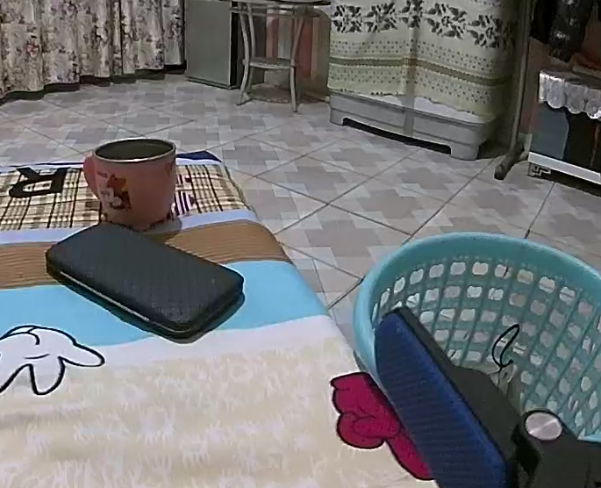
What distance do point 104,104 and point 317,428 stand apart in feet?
8.272

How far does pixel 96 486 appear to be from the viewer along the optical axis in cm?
24.3

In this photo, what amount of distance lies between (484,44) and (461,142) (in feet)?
1.344

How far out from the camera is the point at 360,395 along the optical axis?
0.331 meters

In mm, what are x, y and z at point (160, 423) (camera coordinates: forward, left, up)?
(290, 73, -104)

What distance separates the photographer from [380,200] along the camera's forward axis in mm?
1762

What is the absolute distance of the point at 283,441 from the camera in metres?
0.291

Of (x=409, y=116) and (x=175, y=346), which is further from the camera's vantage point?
(x=409, y=116)

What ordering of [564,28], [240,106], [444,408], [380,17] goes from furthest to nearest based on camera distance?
[240,106] → [380,17] → [564,28] → [444,408]

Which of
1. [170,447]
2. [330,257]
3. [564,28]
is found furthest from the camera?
[564,28]

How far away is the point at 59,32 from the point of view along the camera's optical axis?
8.155ft

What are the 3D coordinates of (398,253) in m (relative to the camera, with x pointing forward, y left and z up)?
(0.441, -0.081, -0.009)

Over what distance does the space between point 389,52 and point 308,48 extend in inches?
27.81

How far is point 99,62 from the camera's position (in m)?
2.740

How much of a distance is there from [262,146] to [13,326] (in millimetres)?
1841

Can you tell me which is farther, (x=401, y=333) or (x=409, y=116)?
(x=409, y=116)

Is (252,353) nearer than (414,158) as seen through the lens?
Yes

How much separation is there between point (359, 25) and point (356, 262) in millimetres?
1236

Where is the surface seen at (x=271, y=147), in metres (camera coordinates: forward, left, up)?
(2.133, 0.113, 0.384)

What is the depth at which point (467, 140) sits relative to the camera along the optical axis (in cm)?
213.4

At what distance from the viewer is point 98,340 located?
346mm

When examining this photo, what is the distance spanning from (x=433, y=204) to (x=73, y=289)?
1.514 m

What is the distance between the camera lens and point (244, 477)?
0.265 meters
